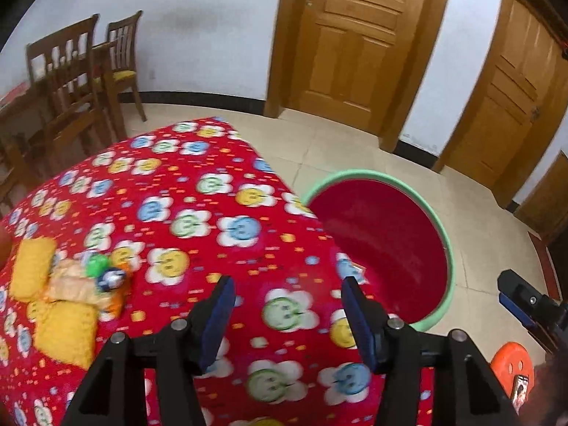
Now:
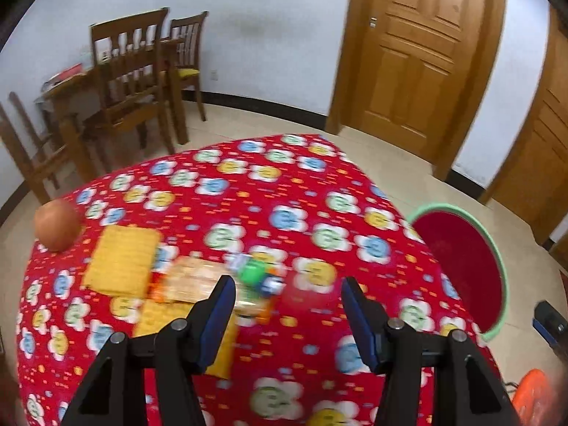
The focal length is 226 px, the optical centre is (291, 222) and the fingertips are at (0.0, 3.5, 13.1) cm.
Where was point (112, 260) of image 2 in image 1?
[22, 270]
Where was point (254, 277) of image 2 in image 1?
[93, 272]
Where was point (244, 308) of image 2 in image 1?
[98, 302]
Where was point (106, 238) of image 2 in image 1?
[20, 251]
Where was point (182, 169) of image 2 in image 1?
[81, 176]
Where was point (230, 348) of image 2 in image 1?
[92, 342]
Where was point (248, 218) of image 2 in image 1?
[120, 214]
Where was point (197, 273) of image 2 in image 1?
[66, 273]
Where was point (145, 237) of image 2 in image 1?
[44, 246]
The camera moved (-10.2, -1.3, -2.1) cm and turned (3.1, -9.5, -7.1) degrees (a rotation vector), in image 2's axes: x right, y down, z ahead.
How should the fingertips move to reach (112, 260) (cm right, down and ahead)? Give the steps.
Match in image 1: (22, 270)
Lens distortion: too large to triangulate
Depth by eye ≈ 16.2 cm
Right of the camera ≈ -16.9 cm
Down from the camera ≈ 3.7 cm
From the fingertips = (right, down, depth) - fingertips = (-16.9, 3.7, 16.2) - (0.0, 3.5, 13.1) = (-16.9, 0.2, 3.1) cm
If I closed now, would that point be between the fingertips? no
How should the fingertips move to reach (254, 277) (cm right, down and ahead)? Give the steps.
Match in image 1: (93, 272)
Lens distortion: too large to triangulate
Depth by eye ≈ 15.9 cm
Right of the camera ≈ -2.7 cm
Down from the camera ≈ 4.0 cm
From the fingertips = (right, down, depth) - fingertips = (-2.7, 4.0, 15.9) - (0.0, 3.5, 13.1) = (-2.7, 0.5, 2.8) cm
If I closed now, would that point be between the fingertips? no
